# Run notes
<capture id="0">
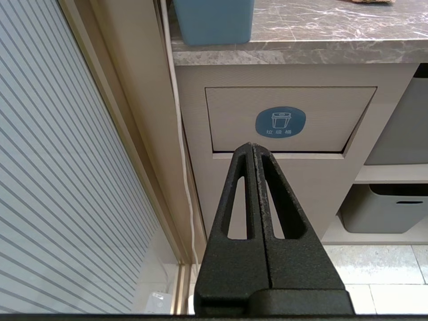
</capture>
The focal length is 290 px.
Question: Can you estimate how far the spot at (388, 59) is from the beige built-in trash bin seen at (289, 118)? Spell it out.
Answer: eight inches

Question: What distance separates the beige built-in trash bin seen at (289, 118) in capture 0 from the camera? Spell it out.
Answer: twenty-two inches

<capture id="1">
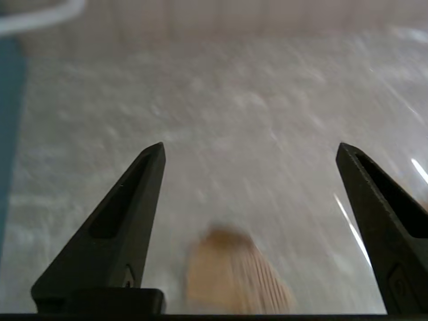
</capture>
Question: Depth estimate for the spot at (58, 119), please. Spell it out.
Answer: fourteen inches

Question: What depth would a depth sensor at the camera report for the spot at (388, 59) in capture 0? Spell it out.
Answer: sixteen inches

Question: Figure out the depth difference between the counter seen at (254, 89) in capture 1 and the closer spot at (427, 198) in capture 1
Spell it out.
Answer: four inches

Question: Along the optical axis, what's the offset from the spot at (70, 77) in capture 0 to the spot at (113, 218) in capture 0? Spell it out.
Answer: five inches

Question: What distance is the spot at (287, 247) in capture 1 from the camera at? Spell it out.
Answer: eleven inches

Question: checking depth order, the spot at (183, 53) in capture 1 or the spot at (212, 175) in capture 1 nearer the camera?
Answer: the spot at (212, 175) in capture 1

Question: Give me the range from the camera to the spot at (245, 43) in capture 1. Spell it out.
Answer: nineteen inches

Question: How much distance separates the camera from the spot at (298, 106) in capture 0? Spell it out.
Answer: twenty-one inches

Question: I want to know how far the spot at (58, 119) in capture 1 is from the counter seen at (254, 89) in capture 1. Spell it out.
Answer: ten inches

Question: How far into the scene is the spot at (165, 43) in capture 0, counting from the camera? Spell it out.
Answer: sixteen inches

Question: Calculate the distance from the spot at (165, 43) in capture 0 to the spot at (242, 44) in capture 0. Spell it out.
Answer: four inches

